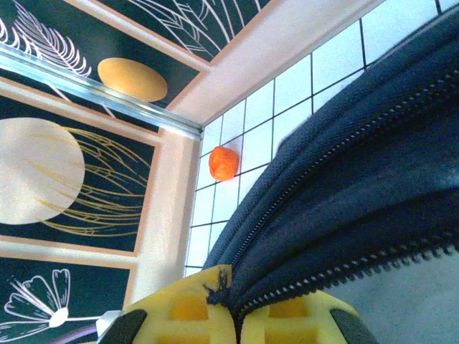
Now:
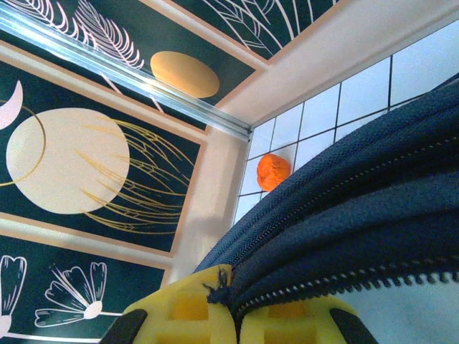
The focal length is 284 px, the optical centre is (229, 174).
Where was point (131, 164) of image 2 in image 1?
[87, 170]
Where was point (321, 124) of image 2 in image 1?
[261, 116]
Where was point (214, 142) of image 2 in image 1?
[168, 143]
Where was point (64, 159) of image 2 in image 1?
[15, 169]
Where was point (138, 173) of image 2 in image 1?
[95, 177]
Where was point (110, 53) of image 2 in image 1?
[55, 62]
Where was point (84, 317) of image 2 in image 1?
[50, 325]
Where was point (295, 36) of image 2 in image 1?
[231, 39]
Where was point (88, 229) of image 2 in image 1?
[47, 237]
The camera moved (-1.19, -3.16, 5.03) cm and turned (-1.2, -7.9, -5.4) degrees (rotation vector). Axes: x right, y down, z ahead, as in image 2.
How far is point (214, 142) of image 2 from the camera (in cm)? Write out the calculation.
In image 1: (168, 143)
Lens distortion: small
With the camera's turn undone = (168, 143) rotated by (1.2, 7.9, 5.4) degrees = (211, 134)
Shift in y = 134 − 142 = -8 px, too small to triangulate
Depth ≈ 83.3 cm
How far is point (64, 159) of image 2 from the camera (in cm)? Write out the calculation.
In image 1: (15, 169)
Lens distortion: small
With the camera's turn undone = (15, 169) rotated by (1.2, 7.9, 5.4) degrees = (72, 147)
Shift in y = 147 − 159 = -12 px
Pixels from centre = 147 − 174 = -27 px
Depth = (focal length × move down − pixels from centre × move ahead) / shift = (284 × (-3.16) − (-27) × 5.03) / (-12) = (-897.44 − (-135.81)) / (-12) = -761.63 / (-12) = 63.5 cm
